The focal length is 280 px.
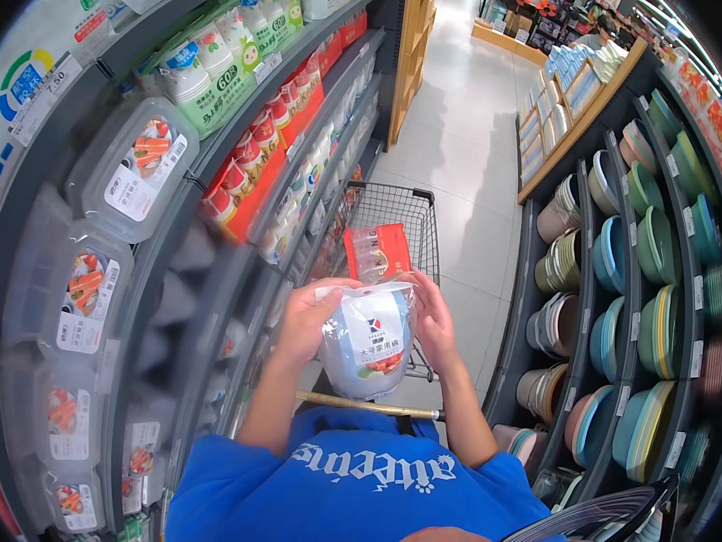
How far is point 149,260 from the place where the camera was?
1.161 feet

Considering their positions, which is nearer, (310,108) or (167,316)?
(167,316)

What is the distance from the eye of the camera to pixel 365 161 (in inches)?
70.06

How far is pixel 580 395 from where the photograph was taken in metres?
0.84

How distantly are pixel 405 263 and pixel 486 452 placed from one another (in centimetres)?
90.7

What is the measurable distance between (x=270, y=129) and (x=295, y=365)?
21.39 inches

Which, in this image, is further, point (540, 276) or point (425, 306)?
point (540, 276)

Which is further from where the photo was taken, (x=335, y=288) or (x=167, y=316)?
(x=167, y=316)

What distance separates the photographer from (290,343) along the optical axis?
33.6 centimetres

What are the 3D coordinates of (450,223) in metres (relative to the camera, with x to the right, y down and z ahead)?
(0.640, -0.343, 1.897)

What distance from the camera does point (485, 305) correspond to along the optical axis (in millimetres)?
1744

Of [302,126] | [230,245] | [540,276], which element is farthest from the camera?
[540,276]

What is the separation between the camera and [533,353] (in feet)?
4.83

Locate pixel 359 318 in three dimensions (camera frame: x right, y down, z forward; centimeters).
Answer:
(-0.2, 6.3, 36.5)

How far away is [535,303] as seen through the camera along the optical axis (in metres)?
1.56

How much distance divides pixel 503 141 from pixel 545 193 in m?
0.92

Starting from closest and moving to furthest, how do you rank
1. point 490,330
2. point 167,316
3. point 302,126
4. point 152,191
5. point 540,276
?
point 152,191
point 167,316
point 302,126
point 540,276
point 490,330

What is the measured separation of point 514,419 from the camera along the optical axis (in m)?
1.41

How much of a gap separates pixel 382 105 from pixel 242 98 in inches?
54.31

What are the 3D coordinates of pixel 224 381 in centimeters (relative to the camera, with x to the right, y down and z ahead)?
(-46.6, 37.8, 81.9)

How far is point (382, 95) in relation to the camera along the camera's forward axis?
147.7cm

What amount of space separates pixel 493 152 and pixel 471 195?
691 mm

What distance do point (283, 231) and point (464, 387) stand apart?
739 mm
